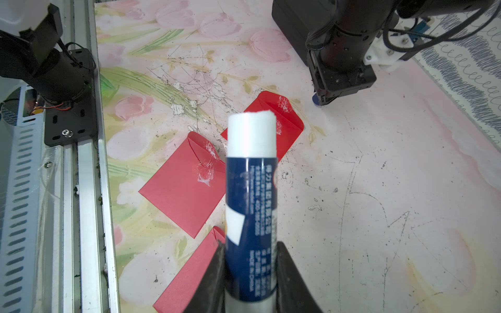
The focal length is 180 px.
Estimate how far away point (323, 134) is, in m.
0.34
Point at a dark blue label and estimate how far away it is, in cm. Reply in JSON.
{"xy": [251, 189], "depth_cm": 7.3}
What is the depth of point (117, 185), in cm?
27.0
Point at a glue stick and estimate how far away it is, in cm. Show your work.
Location: (251, 157)
Endpoints: (225, 211), (276, 212)
Apparent span = √((276 − 225)² + (212 − 211)²) = 51 px
True span ≈ 2.2 cm
Distance from the camera = focal length × true span / apparent span = 180 × 2.2 / 51 = 7.8 cm
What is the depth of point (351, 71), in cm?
24.2
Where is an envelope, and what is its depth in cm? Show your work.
Location: (185, 189)
Endpoints: (166, 160), (217, 203)
Apparent span = √((217 − 166)² + (203 − 160)²) = 67 px
True span ≈ 10.8 cm
Distance from the camera = focal length × true span / apparent span = 180 × 10.8 / 67 = 29.0 cm
